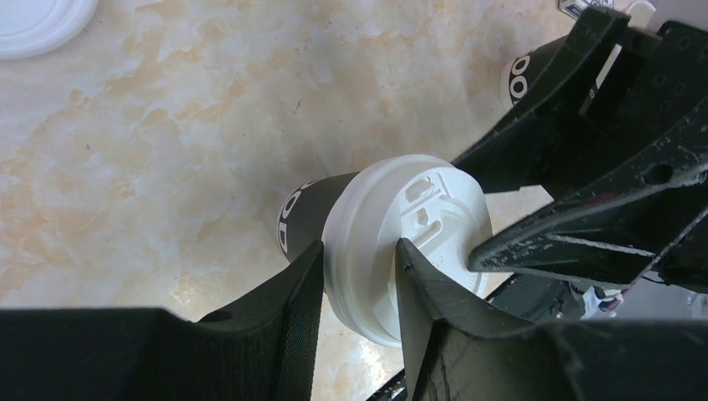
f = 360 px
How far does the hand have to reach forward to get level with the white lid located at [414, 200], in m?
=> 0.012 m
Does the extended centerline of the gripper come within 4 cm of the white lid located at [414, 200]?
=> yes
